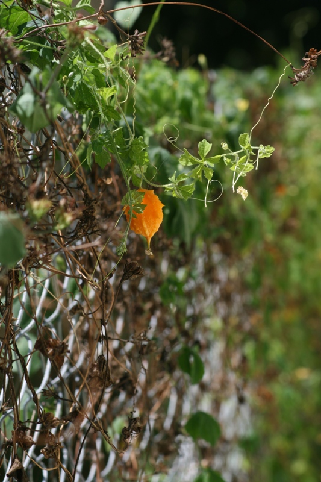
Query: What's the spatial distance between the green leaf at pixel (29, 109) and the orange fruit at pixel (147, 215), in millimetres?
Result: 162 millimetres
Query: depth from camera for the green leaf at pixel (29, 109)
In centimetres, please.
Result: 53.2 centimetres
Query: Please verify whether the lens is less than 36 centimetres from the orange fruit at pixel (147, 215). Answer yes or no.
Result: no
